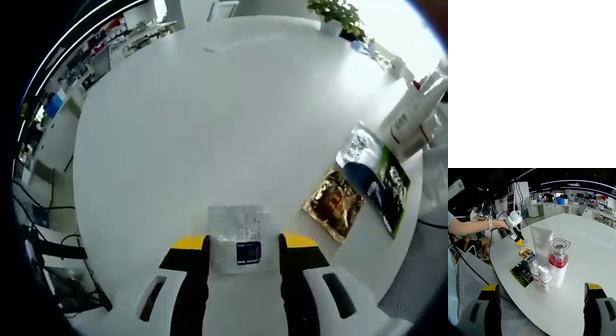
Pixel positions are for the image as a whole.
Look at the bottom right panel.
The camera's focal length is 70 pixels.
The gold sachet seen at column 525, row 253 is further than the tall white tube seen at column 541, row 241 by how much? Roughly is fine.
around 23 centimetres
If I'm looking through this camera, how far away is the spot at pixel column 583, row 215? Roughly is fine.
around 156 centimetres
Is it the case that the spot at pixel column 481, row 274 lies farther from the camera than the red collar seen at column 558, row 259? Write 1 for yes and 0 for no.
1
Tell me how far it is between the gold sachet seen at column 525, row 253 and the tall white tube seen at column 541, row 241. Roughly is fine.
around 24 centimetres
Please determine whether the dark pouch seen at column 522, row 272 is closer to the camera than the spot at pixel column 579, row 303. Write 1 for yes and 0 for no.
0
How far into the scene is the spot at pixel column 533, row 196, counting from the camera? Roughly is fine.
around 445 centimetres
